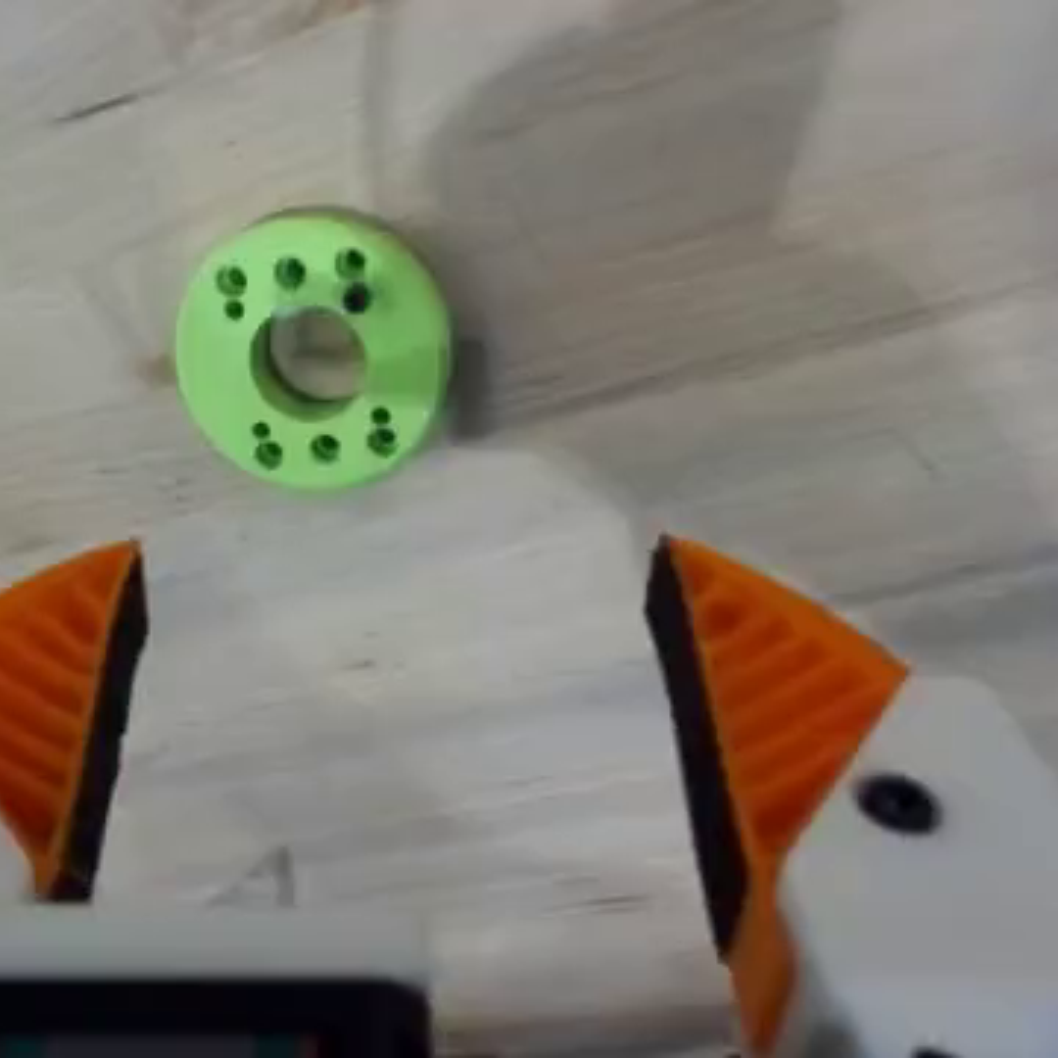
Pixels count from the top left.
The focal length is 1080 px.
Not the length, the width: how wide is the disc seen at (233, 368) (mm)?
About 87 millimeters
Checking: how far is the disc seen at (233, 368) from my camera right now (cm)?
About 34.4 centimeters
